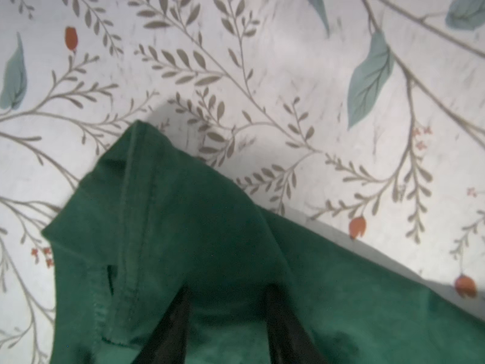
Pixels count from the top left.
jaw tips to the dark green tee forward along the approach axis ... 0.6 inches.
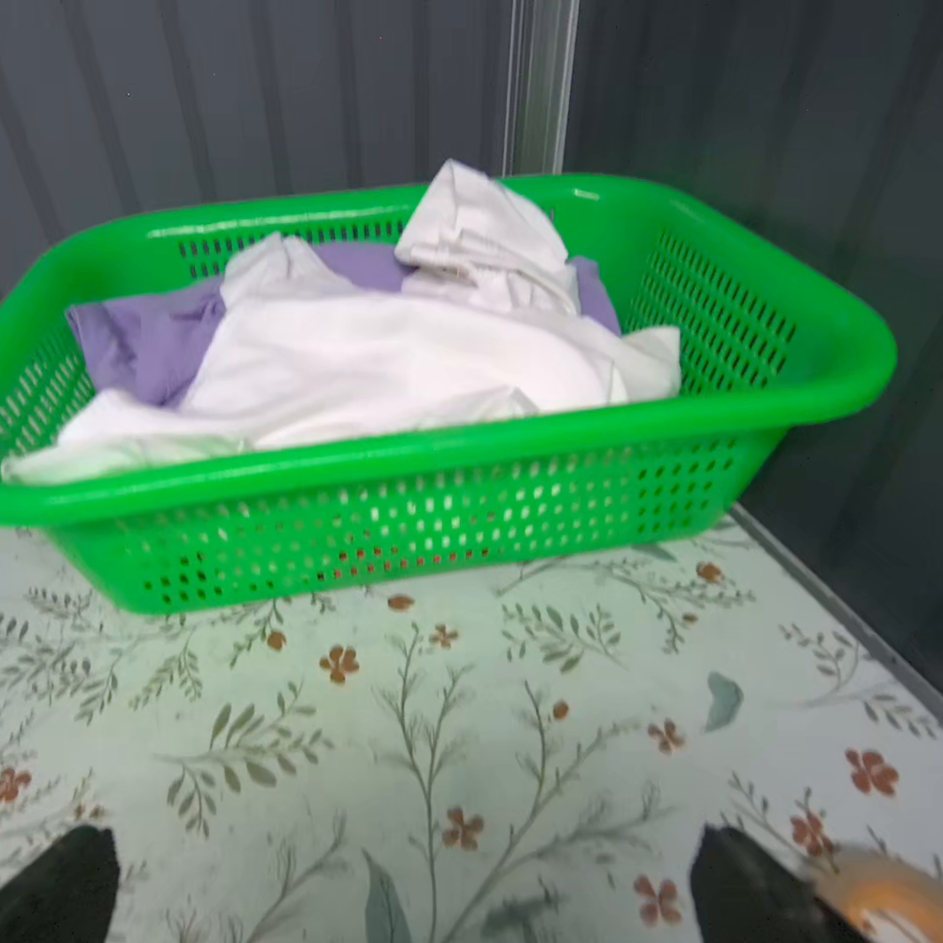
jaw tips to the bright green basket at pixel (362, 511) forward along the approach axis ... 5.6 inches.
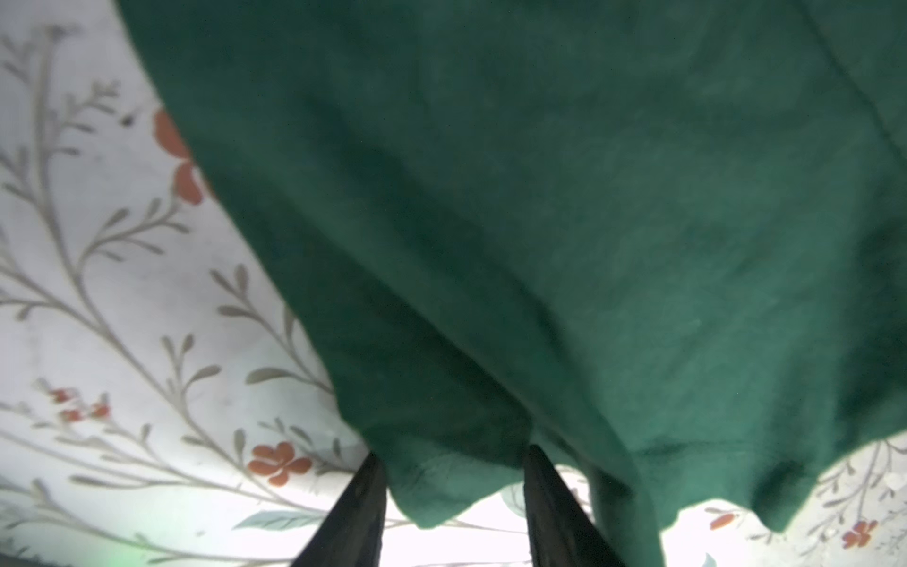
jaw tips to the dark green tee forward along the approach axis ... 0.4 inches.
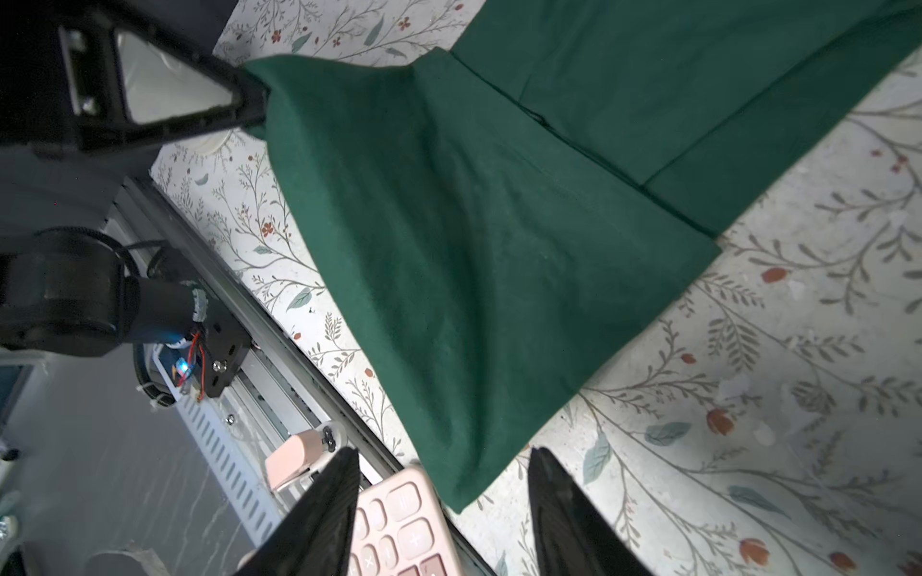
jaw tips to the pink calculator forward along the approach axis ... 2.3 inches.
